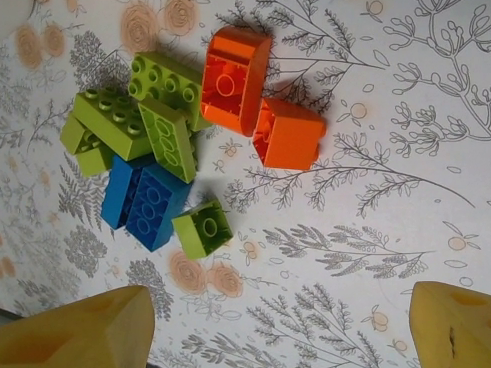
Q1. To get to the small lime green brick @ x=201, y=227, must the orange brick @ x=288, y=133 move right or left in the picture?
A1. Left

Q2. As seen in the frame, should the orange brick @ x=288, y=133 be carried up or down to reach the small lime green brick @ x=201, y=227?
A2. Down

